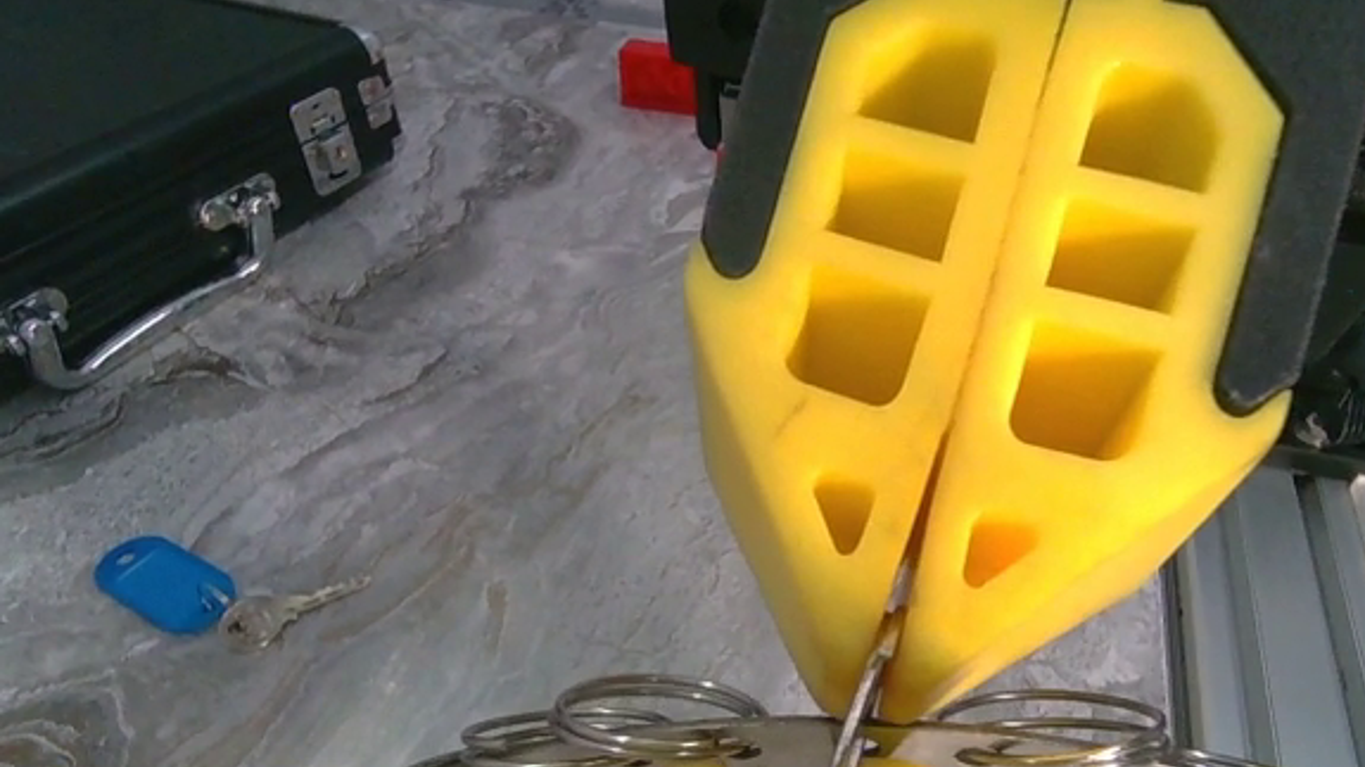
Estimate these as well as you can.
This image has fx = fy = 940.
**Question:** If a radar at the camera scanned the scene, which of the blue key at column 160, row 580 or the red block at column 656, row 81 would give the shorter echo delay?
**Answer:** the blue key

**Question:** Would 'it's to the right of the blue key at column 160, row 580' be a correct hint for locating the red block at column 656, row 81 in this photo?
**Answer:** yes

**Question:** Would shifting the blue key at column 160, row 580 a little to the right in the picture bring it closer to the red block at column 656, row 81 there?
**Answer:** yes

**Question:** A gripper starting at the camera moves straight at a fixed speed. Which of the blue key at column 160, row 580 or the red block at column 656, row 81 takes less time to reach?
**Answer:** the blue key

